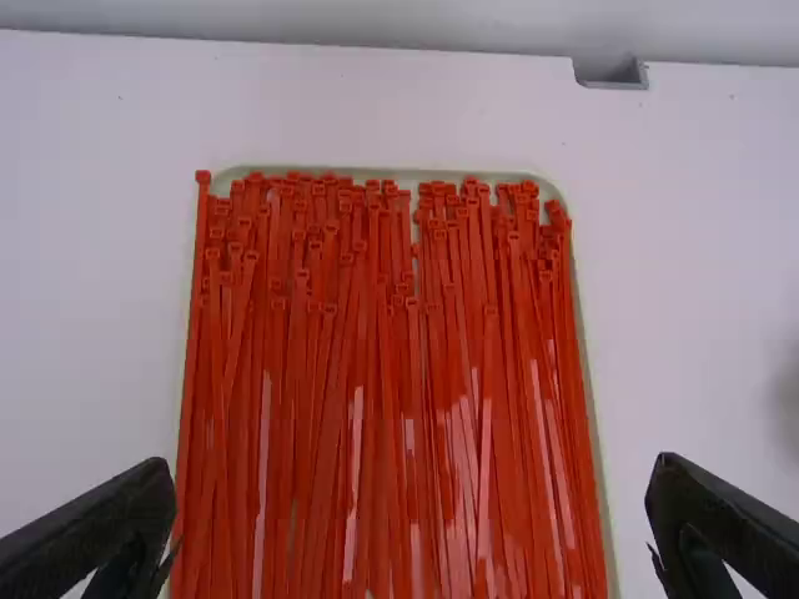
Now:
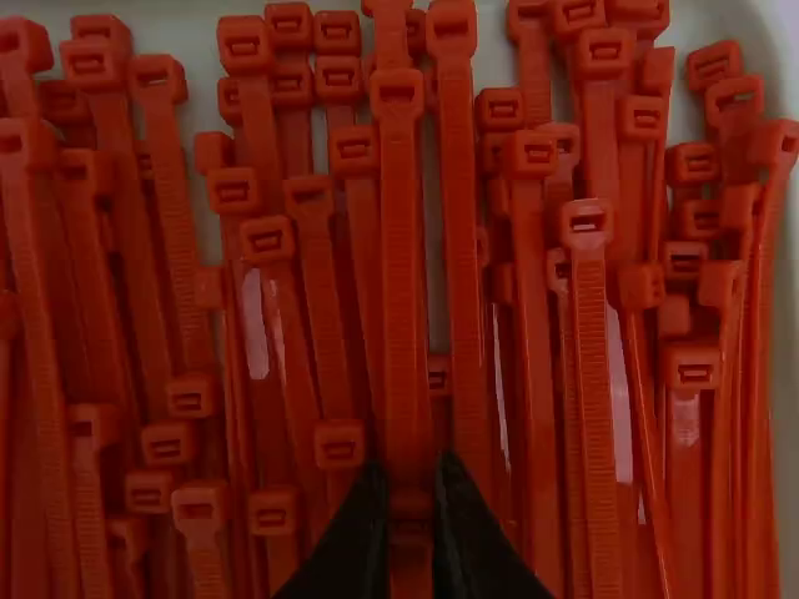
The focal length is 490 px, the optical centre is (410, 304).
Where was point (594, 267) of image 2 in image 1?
[519, 249]
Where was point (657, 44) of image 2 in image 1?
[536, 198]
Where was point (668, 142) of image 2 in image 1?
[539, 224]
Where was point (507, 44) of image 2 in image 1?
[496, 195]
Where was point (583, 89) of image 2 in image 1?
[516, 207]
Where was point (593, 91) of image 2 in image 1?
[518, 208]
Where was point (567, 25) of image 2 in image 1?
[511, 192]
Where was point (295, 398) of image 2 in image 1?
[439, 277]
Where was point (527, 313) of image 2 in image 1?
[501, 260]
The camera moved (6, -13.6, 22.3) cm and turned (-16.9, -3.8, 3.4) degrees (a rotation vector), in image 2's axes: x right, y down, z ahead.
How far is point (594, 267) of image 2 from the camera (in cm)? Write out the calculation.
Match in image 1: (519, 249)
Lens distortion: small
Without the rotation = (519, 249) rotated by (16.9, 3.8, -3.4) degrees = (556, 82)
Shift in y = 82 - 267 = -185 px
Pixels from centre = 82 - 304 = -222 px
Depth = (focal length * move down - pixels from centre * move ahead) / shift = (490 * (-13.6) - (-222) * 22.3) / (-185) = (-6664 - (-4950.6)) / (-185) = -1713.4 / (-185) = 9.3 cm
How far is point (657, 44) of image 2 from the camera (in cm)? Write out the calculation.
Match in image 1: (536, 198)
Lens distortion: small
Without the rotation = (536, 198) rotated by (16.9, 3.8, -3.4) degrees = (577, 17)
Shift in x = 577 - 657 = -80 px
Pixels from centre = 577 - 410 = 167 px
Depth = (focal length * move right - pixels from centre * move ahead) / shift = (490 * 6 - 167 * 22.3) / (-80) = (2940 - 3724.1) / (-80) = -784.1 / (-80) = 9.8 cm
